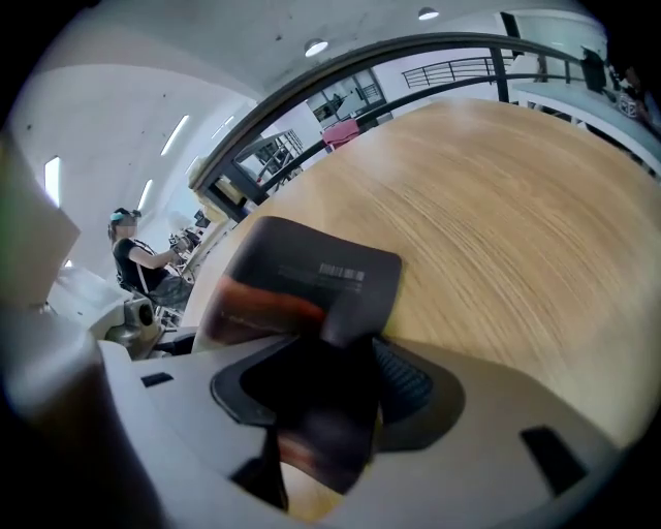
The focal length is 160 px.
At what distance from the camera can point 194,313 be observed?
1.138ft

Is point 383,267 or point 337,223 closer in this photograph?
point 383,267

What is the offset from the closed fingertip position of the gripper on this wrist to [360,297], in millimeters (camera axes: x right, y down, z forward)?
(28, -24, 14)

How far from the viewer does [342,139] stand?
473 mm

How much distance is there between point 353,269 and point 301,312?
5.5cm

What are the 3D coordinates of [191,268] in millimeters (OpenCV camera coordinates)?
(-1324, 66, 1143)

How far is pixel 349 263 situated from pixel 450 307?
0.268ft

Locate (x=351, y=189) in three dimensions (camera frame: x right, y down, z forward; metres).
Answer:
(0.028, -0.116, 0.238)

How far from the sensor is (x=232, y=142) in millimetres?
412

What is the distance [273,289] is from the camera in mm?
111

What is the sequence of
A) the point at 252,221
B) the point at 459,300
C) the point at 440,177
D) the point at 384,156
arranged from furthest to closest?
the point at 252,221 → the point at 384,156 → the point at 440,177 → the point at 459,300

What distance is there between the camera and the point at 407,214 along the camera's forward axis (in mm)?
153

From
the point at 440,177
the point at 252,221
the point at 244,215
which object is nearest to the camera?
the point at 440,177

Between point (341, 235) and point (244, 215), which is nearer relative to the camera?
point (341, 235)

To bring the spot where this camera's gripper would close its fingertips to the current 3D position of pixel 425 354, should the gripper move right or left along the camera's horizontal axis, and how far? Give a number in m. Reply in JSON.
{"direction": "right", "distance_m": 0.067}

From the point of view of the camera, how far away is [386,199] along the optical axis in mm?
182

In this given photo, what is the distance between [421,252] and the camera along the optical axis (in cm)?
12.3

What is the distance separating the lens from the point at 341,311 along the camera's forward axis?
0.391ft

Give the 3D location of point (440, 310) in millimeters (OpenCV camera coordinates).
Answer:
(74, 35, 93)

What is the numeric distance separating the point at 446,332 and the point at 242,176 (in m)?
0.73

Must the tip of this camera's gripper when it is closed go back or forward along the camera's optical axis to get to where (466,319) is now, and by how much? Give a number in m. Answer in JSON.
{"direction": "back", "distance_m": 0.026}

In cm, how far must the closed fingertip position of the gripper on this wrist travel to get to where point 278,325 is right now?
3.9

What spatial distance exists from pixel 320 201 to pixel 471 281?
0.25 meters

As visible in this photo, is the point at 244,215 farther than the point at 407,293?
Yes

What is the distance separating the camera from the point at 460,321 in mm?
83

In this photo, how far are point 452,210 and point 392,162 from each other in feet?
0.49

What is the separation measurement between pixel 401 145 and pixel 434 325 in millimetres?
318
